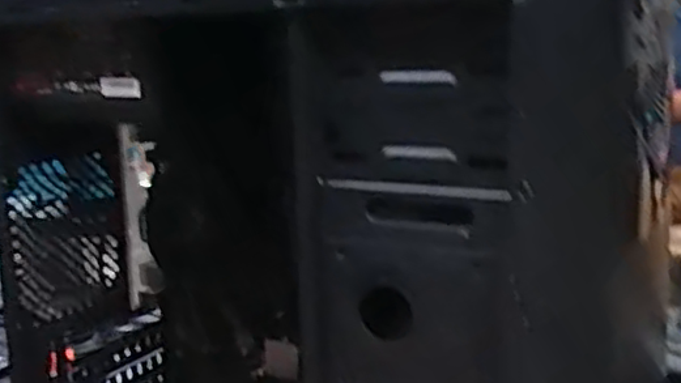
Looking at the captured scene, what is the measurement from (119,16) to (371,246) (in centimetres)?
19.5

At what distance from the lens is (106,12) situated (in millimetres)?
456

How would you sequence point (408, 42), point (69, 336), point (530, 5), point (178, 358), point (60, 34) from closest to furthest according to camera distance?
point (530, 5) → point (408, 42) → point (60, 34) → point (69, 336) → point (178, 358)

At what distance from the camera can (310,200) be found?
43.7 cm

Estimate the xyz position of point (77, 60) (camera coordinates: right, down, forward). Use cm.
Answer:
(-16.4, -8.2, 49.9)

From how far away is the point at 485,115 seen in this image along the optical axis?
37.4 cm

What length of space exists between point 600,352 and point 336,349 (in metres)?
0.148

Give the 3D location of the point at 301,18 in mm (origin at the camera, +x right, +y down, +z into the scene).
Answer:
(-20, -87, 406)

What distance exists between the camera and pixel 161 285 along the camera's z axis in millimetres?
666

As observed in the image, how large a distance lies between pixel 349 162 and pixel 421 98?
0.051 m

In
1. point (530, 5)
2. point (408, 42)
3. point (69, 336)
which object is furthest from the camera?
point (69, 336)

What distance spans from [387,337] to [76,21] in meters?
0.260

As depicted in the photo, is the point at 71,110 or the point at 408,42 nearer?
the point at 408,42

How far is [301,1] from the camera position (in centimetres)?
40.0

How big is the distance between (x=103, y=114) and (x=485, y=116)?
0.917 ft

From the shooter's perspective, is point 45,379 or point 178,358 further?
point 178,358

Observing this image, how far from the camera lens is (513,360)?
0.382m

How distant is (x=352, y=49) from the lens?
0.401 metres

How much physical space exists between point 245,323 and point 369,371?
233mm

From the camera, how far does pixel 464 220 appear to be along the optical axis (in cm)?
39.1

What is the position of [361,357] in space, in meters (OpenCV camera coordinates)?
(0.011, 0.088, 0.433)

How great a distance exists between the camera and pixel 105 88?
1.604 ft

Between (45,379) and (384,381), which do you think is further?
(45,379)
